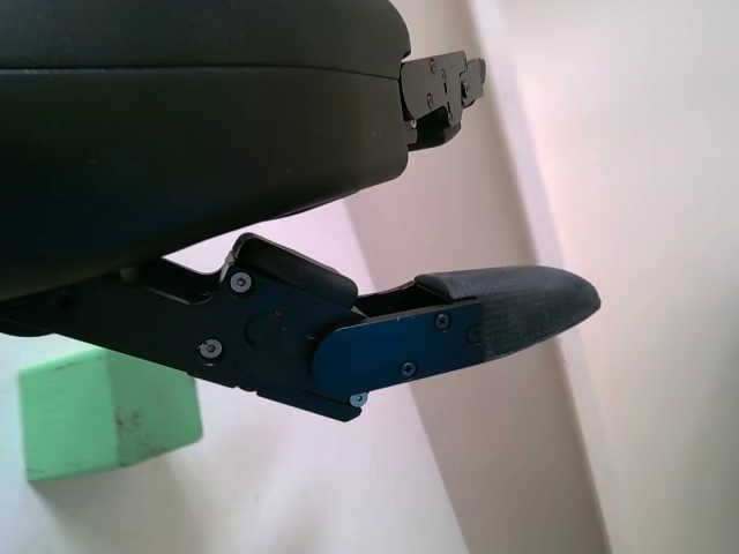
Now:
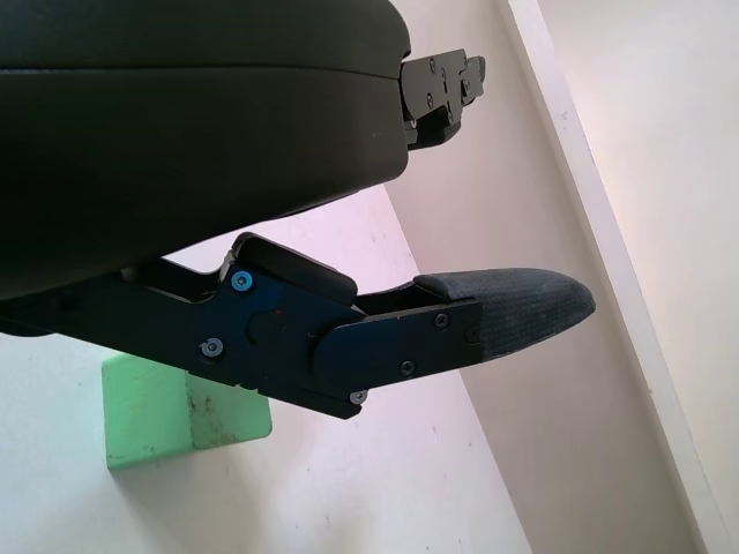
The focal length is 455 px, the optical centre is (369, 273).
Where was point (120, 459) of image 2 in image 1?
[42, 474]
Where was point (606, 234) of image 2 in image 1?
[539, 222]
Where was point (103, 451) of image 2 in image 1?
[22, 465]
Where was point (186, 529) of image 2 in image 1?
[115, 529]
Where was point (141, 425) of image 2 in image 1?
[64, 440]
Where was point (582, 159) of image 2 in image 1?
[523, 147]
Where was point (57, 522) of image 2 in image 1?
out of view
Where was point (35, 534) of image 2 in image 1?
out of view
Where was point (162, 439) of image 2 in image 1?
[87, 455]
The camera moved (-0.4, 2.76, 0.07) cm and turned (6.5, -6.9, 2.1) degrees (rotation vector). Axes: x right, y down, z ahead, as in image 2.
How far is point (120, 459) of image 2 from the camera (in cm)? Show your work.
Match in image 1: (42, 474)
Lens distortion: small
With the camera's turn undone = (42, 474) rotated by (-6.5, 6.9, -2.1) degrees = (111, 532)
Parallax in y = 532 - 459 = 73 px
Pixels from centre = 532 - 273 = 259 px
Depth = (focal length * move down - pixels from centre * move ahead) / parallax = (455 * 2.76 - 259 * 0.07) / 73 = (1255.8 - 18.13) / 73 = 1237.67 / 73 = 17.0 cm
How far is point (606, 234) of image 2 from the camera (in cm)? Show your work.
Match in image 1: (539, 222)
Lens distortion: small
With the camera's turn undone = (539, 222) rotated by (-6.5, 6.9, -2.1) degrees = (602, 265)
Parallax in y = 265 - 234 = 31 px
Pixels from centre = 265 - 273 = -8 px
Depth = (focal length * move down - pixels from centre * move ahead) / parallax = (455 * 2.76 - (-8) * 0.07) / 31 = (1255.8 - (-0.56)) / 31 = 1256.36 / 31 = 40.5 cm
